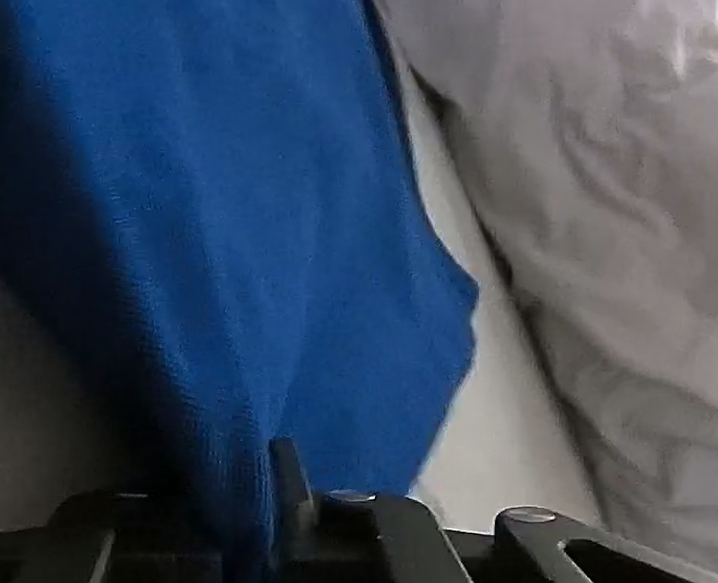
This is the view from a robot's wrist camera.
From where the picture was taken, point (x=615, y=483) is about 70cm away.
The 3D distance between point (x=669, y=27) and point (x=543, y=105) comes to 15cm.
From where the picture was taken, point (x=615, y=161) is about 65cm away.
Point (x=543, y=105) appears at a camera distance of 64cm.
